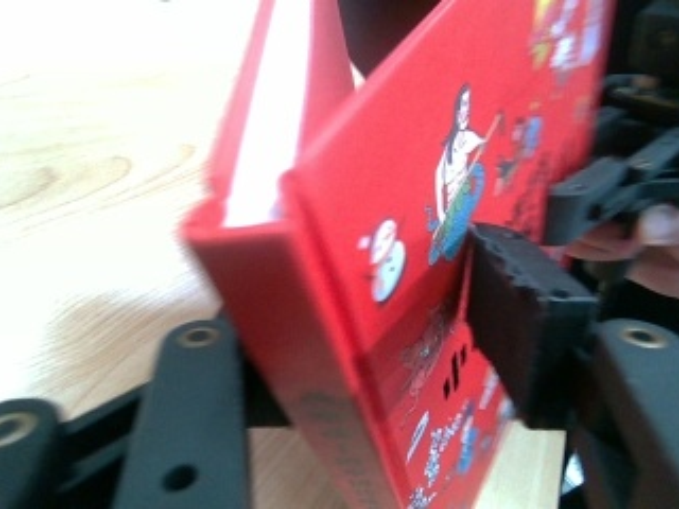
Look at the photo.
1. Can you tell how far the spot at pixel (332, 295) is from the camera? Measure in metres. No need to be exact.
I'd estimate 0.07 m.
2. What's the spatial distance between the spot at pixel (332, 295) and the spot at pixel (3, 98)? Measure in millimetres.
It comes to 241 mm.
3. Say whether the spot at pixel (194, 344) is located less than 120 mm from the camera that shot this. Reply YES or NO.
YES
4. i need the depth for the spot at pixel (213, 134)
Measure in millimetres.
It's roughly 314 mm from the lens.
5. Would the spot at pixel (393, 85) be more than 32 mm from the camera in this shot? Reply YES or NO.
YES
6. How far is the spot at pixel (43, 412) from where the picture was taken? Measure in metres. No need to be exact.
The spot at pixel (43, 412) sits about 0.06 m away.
